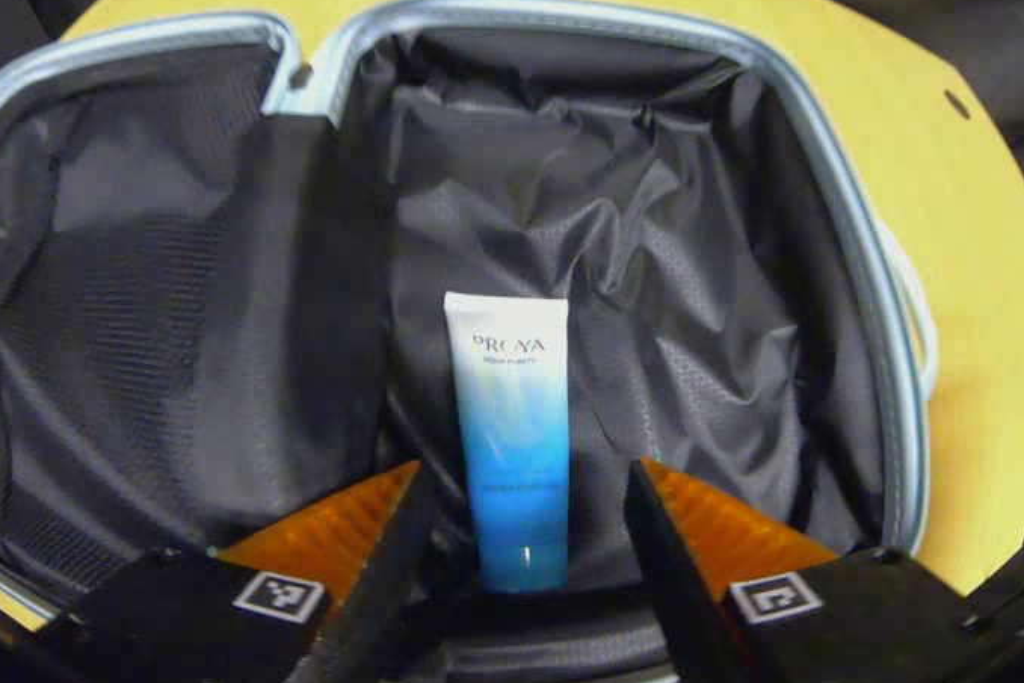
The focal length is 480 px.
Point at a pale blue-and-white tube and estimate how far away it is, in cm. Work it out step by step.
Location: (526, 488)
Edge pixels: (464, 442), (568, 441)
Span in pixels = √((568 - 464)² + (442 - 441)²) = 104 px
Physical span ≈ 3.4 cm
Distance = focal length · physical span / span in pixels = 480 · 3.4 / 104 = 15.7 cm
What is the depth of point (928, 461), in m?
0.132
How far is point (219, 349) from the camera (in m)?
0.106
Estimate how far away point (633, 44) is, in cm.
20.4
